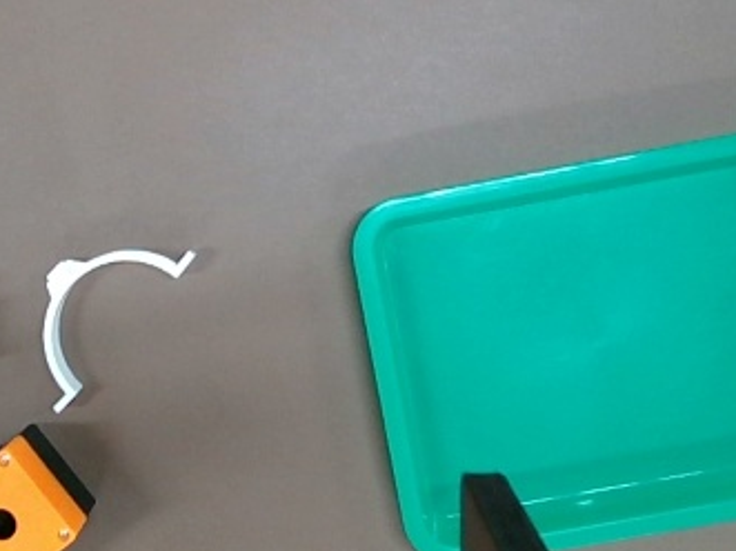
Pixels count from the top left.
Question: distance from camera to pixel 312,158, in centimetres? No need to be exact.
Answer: about 62 centimetres

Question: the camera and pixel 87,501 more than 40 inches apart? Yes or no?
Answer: no

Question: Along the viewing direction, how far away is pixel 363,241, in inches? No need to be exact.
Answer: about 24 inches

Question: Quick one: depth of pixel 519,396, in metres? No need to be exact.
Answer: about 0.66 metres

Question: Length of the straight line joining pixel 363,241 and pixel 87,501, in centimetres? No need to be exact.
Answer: about 28 centimetres

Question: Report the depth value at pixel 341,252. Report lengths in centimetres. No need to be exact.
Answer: about 63 centimetres

